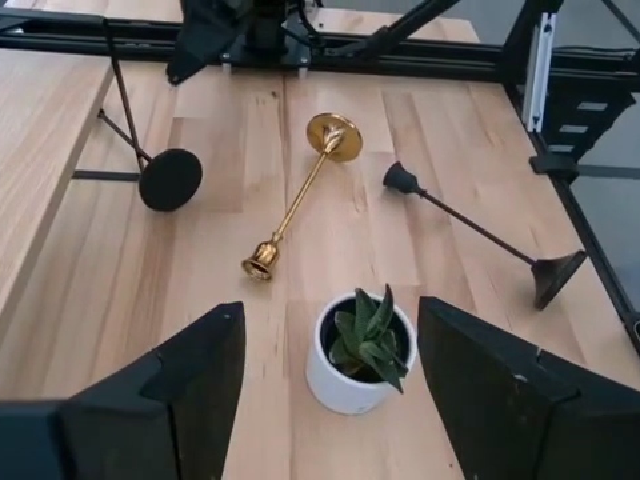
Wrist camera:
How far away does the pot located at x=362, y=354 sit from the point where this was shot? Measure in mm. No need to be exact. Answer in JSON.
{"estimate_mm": 305}
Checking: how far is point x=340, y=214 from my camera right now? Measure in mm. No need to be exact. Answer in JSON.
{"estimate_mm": 477}
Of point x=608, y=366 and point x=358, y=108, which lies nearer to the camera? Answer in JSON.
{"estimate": "point x=608, y=366"}
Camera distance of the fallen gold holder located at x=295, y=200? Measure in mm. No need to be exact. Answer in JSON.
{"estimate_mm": 456}
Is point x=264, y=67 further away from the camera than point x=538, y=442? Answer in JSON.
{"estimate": true}
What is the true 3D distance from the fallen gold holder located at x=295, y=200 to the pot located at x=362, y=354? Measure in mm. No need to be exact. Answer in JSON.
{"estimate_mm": 202}
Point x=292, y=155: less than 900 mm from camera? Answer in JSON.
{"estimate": true}
